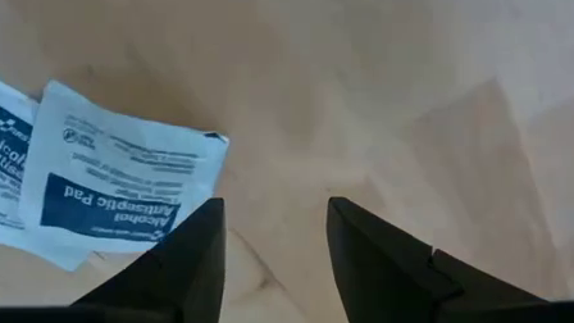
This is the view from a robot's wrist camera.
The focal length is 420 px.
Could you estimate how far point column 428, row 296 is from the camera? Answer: around 6.3 cm
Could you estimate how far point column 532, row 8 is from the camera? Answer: around 11.4 cm
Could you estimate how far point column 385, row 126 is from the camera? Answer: around 12.8 cm
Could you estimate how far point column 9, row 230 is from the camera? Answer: around 12.3 cm
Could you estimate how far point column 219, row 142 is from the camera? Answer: around 11.8 cm
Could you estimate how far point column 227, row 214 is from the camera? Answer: around 13.7 cm
